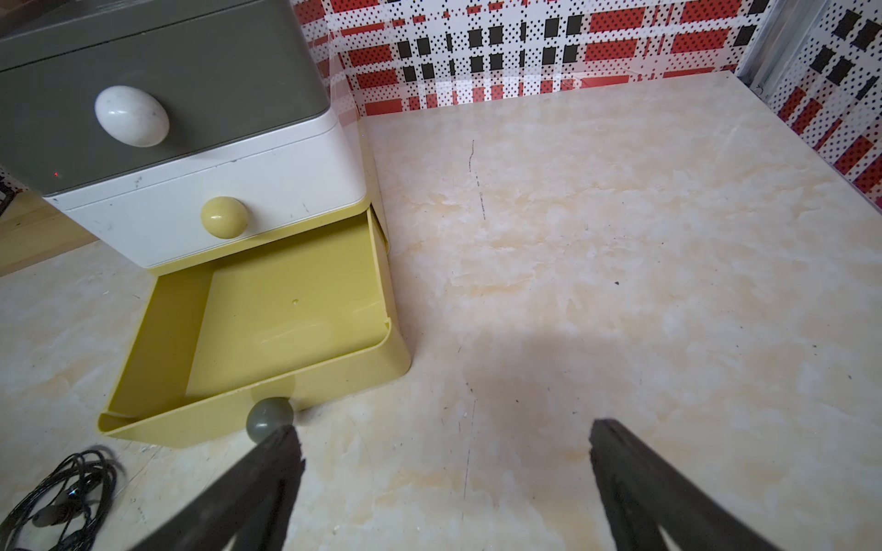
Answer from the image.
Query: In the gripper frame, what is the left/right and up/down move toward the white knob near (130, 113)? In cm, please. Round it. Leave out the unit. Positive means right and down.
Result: (-17, -8)
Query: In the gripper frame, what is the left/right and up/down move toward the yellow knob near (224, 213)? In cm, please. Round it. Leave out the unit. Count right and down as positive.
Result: (-16, -2)
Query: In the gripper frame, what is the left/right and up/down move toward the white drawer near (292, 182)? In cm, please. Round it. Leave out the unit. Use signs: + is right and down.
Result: (-12, -4)
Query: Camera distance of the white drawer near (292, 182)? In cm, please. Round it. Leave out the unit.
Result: 24
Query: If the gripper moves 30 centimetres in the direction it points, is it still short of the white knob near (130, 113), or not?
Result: No
